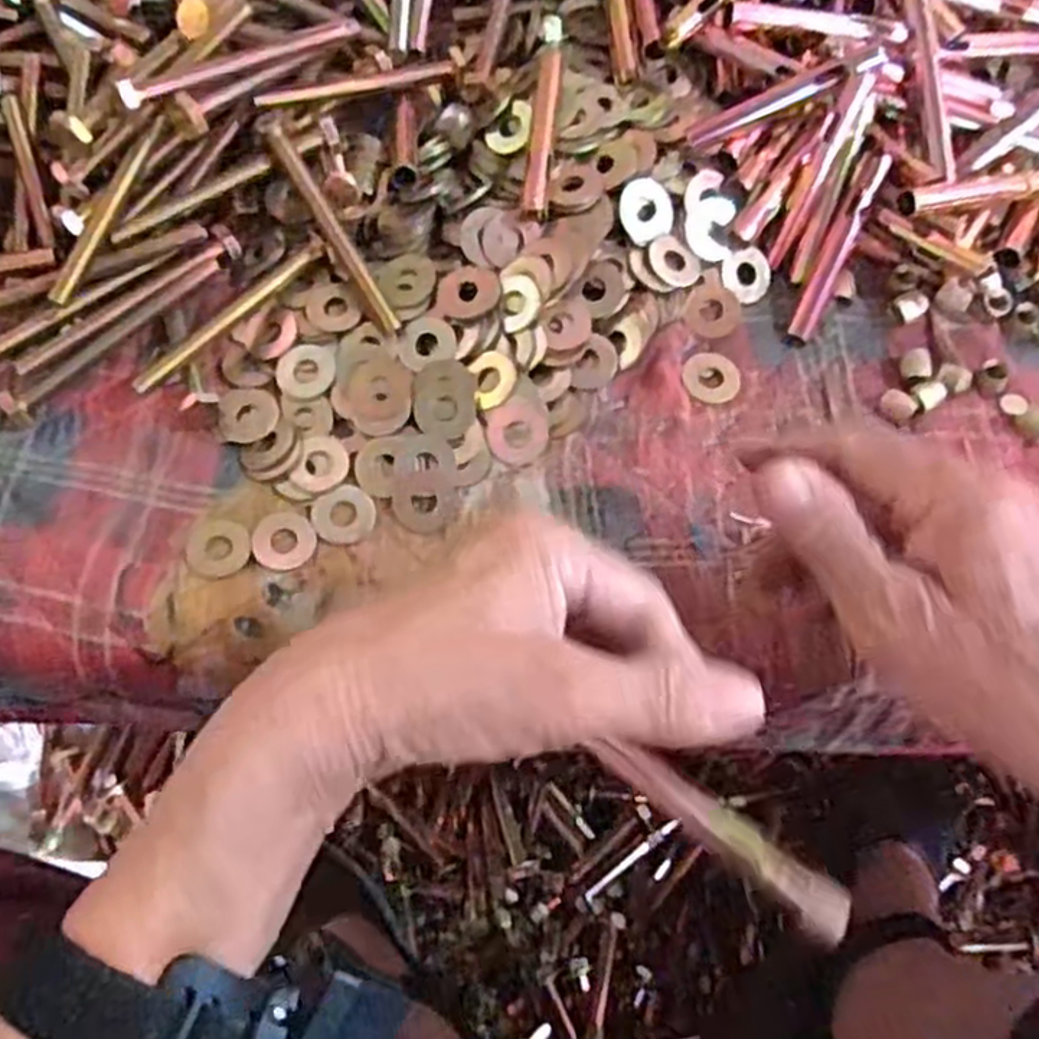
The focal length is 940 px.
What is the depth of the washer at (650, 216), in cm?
40.5
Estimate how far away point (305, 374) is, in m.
0.39
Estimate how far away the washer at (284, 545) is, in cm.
36.7
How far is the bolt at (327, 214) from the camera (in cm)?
39.8
